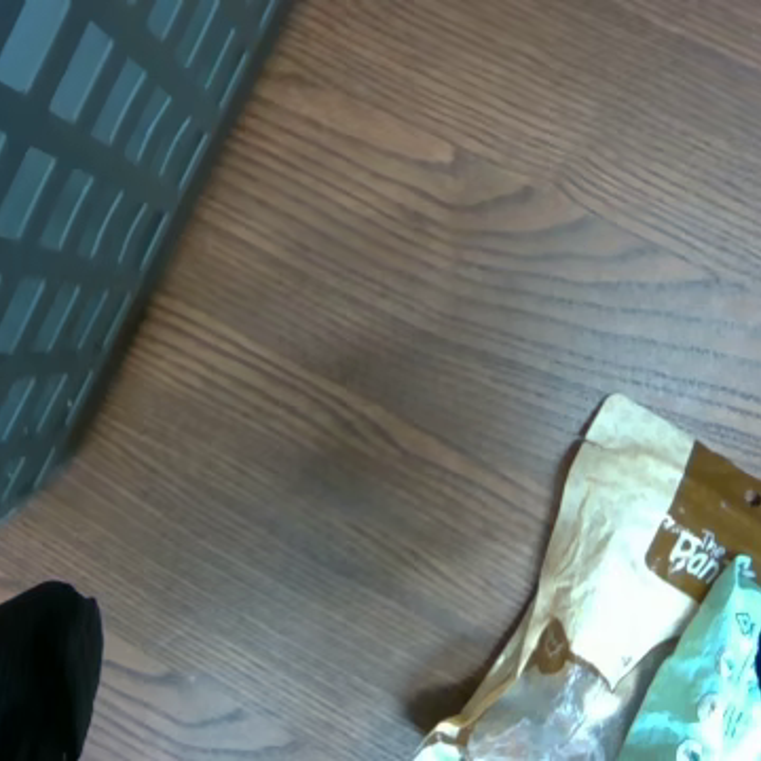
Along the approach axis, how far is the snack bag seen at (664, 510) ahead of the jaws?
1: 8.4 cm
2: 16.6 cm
2: 16.6 cm
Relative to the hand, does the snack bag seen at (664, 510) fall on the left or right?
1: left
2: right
2: right
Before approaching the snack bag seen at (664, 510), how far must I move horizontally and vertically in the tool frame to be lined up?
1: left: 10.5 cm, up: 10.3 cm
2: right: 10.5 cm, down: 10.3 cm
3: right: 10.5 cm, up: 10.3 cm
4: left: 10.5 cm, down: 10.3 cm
2: right: 10.5 cm, down: 10.3 cm
